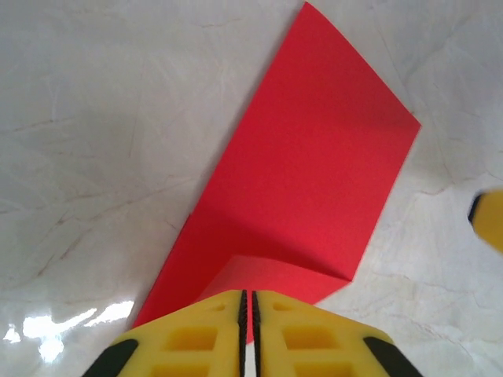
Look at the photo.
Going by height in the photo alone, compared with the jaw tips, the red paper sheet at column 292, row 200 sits higher.
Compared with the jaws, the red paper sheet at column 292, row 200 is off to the right.
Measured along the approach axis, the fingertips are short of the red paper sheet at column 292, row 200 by 5.6 centimeters.
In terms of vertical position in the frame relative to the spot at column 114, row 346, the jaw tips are further up.
